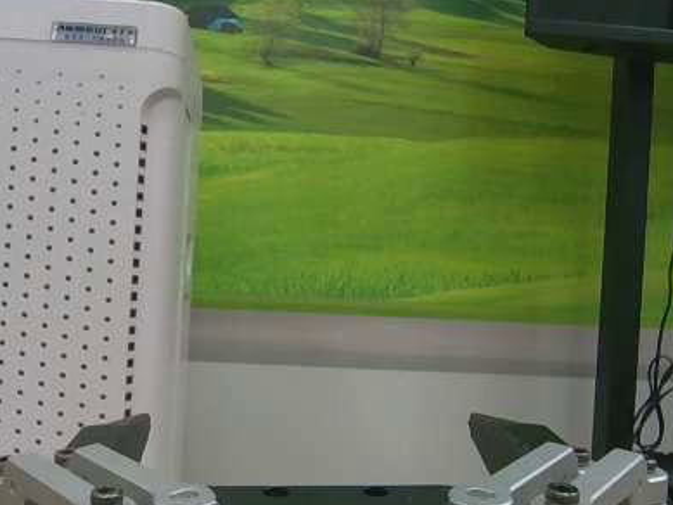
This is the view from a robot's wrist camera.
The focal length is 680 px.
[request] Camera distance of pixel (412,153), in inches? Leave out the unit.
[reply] 43.3
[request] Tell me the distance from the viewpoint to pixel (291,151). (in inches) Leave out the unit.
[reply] 42.4
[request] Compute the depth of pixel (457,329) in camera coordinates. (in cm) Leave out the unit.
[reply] 110.5
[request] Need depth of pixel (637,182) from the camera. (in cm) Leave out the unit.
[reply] 99.3
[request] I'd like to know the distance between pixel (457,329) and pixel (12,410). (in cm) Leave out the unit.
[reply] 73.5
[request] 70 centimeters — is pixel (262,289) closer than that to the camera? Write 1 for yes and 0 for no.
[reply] 0
